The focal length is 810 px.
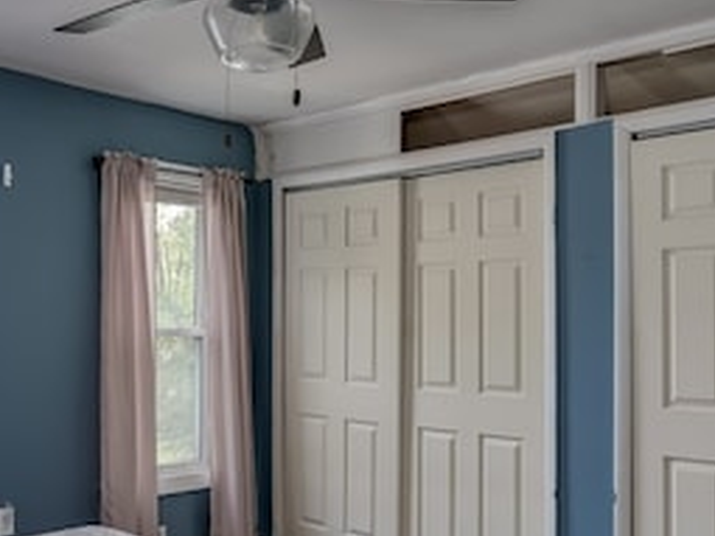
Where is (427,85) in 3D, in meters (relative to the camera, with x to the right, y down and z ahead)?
(0.30, -0.87, 4.16)

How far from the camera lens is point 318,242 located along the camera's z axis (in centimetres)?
458

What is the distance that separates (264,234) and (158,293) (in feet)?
2.69

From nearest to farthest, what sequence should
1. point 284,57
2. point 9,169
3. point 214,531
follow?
point 284,57 < point 9,169 < point 214,531

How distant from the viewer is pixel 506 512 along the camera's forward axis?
3823 millimetres

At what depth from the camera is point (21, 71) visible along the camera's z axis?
362 cm

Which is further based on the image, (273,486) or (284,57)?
(273,486)

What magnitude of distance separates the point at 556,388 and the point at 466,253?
78 centimetres

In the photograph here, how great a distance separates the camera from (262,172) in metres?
4.83

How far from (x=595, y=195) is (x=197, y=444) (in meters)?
2.37

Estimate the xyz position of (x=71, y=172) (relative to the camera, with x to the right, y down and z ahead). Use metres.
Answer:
(-1.39, -0.46, 3.80)

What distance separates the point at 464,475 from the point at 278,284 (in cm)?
152

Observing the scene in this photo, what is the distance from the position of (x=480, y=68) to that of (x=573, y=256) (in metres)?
0.96

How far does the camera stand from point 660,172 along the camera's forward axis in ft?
11.6

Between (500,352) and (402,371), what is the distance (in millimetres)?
541

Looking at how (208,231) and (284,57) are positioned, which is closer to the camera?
(284,57)

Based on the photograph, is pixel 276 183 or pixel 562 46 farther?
pixel 276 183

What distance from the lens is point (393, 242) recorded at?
426 cm

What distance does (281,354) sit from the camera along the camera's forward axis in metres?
4.69

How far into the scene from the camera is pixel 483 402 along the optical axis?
3945mm

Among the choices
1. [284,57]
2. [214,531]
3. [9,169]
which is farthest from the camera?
[214,531]

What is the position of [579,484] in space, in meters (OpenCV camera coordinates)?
(0.92, 0.94, 3.61)

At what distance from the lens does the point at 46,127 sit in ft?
12.2
